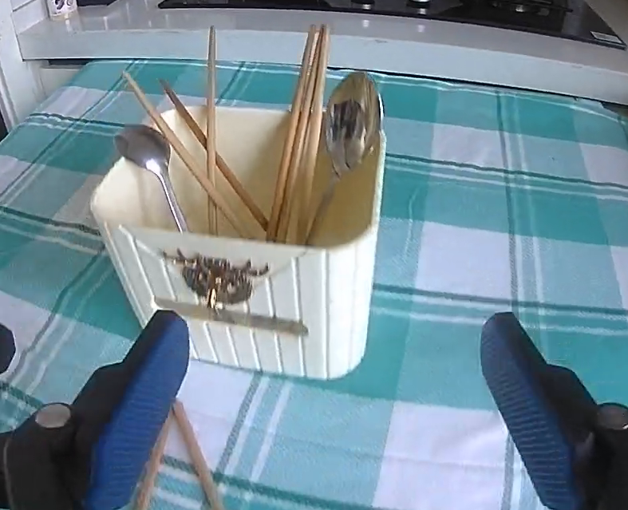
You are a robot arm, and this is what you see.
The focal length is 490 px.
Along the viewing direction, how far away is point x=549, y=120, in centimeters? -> 54.0 centimeters
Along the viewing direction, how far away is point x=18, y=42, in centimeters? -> 68.5 centimeters
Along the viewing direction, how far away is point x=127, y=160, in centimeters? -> 29.0 centimeters
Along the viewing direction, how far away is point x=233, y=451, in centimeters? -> 28.9 centimeters
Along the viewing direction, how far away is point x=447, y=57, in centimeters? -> 58.2 centimeters
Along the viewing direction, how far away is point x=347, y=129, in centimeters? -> 30.4 centimeters
